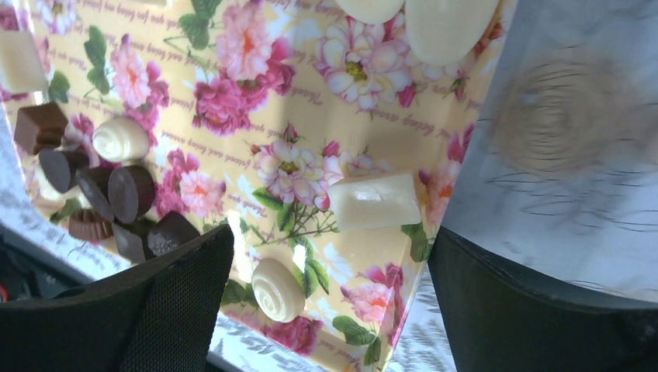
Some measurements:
Please tell me the depth of point <299, 282> as seen from the camera. I need it in m.
Approximately 0.188 metres.
What depth does the camera see point <488, 311> at? I need it in m.
Approximately 0.091 metres.
How far is point <336, 117> from me, looking through this camera? I need it in m.
Approximately 0.145 metres.
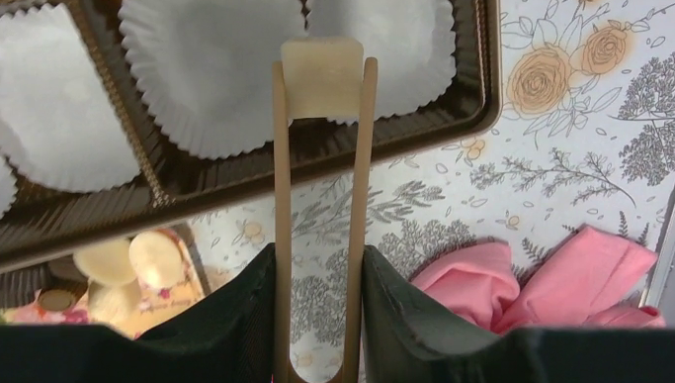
Please tell me the depth of point <106, 224> as seen from the camera. I need it in m.
Approximately 0.192 metres.
What depth does the camera see point <97, 207> at? I need it in m.
Approximately 0.203 metres.
How far is point <671, 269> from me, looking through this camera? I need it in m.
Approximately 0.366 metres.
